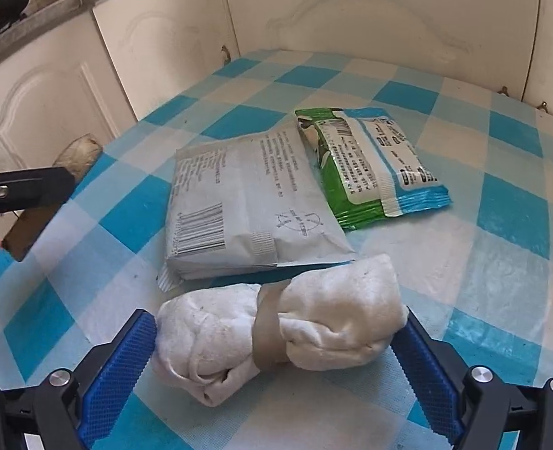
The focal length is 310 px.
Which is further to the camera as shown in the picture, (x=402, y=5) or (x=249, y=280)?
(x=402, y=5)

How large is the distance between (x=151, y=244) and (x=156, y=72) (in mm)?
539

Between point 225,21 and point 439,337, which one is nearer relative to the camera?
point 439,337

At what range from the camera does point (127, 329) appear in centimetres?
9.3

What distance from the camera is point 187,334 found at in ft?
0.33

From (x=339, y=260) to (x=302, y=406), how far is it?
66mm

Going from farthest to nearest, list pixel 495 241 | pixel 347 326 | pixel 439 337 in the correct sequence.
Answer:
pixel 495 241, pixel 439 337, pixel 347 326

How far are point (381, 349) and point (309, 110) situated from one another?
0.19 meters

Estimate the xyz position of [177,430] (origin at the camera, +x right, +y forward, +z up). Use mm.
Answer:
(-42, 105, -87)

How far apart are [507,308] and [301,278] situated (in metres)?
0.11

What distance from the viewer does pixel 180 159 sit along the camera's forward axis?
0.23 m

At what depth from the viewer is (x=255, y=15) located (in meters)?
0.36

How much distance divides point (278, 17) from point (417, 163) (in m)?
0.31

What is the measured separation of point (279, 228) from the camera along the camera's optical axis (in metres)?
0.14

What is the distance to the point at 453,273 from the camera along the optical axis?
0.14 metres

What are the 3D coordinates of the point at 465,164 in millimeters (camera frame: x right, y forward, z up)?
(134, 187, 43)

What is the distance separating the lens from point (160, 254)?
0.17 meters

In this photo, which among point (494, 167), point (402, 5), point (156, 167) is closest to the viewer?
point (494, 167)

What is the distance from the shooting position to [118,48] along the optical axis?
559 mm

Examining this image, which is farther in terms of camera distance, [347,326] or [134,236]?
[134,236]

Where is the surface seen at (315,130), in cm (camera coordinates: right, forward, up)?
(2.8, 21.0, 6.7)

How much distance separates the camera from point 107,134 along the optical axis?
693 mm

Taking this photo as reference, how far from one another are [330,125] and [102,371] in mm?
201
